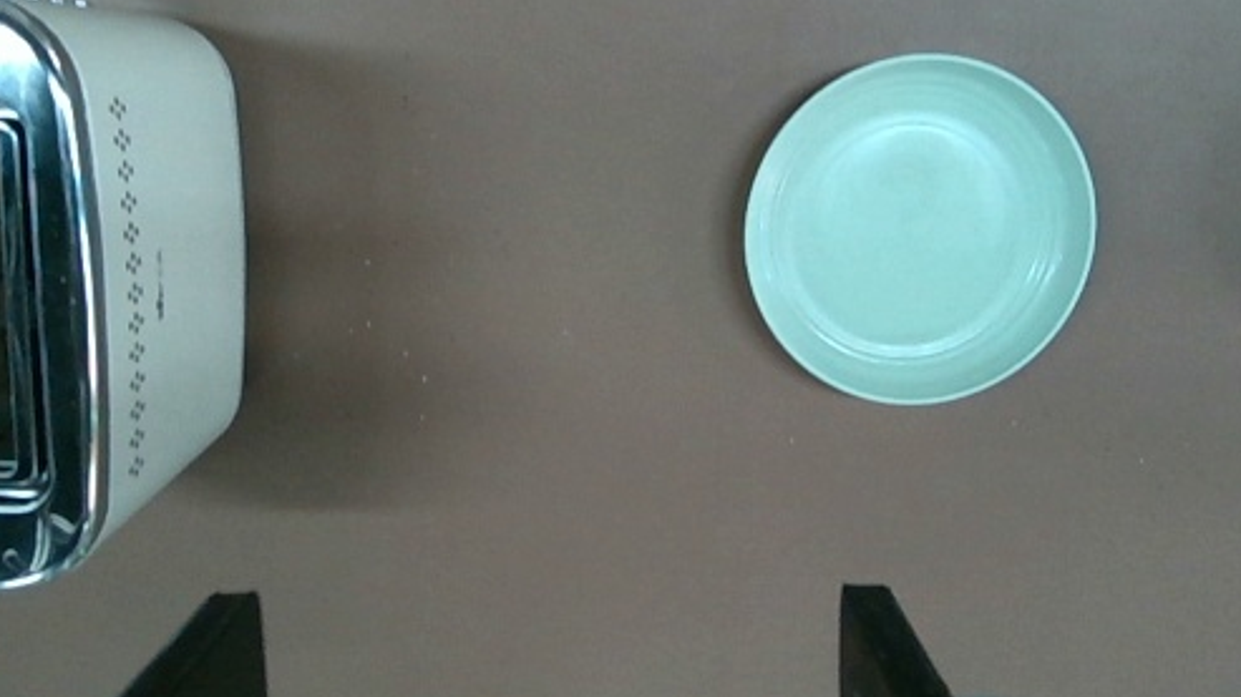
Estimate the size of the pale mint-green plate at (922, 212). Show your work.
Physical size ~ 19.8 cm
Edges: (920, 56), (920, 403)
Apparent size = 403 - 56 = 347 px
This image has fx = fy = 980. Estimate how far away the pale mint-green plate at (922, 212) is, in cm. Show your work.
Distance from the camera = focal length * physical size / apparent size = 980 * 19.8 / 347 = 55.9 cm
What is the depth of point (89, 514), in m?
0.403
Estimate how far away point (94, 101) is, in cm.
38.7
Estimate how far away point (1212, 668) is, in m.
0.615
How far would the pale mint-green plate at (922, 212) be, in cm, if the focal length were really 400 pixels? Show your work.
Distance from the camera = focal length * physical size / apparent size = 400 * 19.8 / 347 = 22.8 cm
